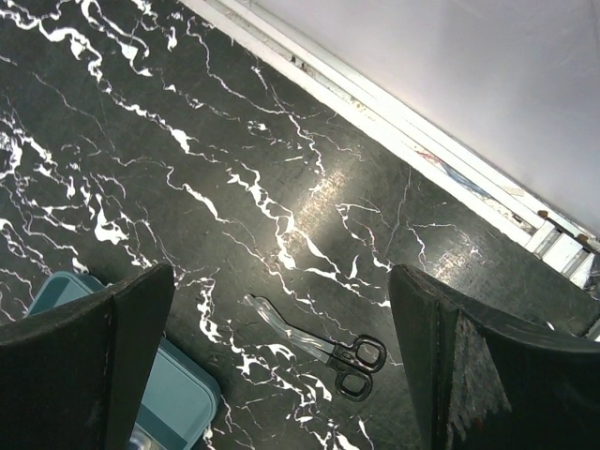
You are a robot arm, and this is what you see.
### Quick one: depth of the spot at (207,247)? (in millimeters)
370 millimeters

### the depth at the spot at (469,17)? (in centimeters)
21 centimeters

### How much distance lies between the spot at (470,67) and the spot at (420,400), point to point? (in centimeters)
22 centimeters

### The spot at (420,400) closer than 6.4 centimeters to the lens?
No

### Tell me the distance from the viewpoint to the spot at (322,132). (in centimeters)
35 centimeters

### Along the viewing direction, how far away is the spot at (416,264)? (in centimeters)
34 centimeters

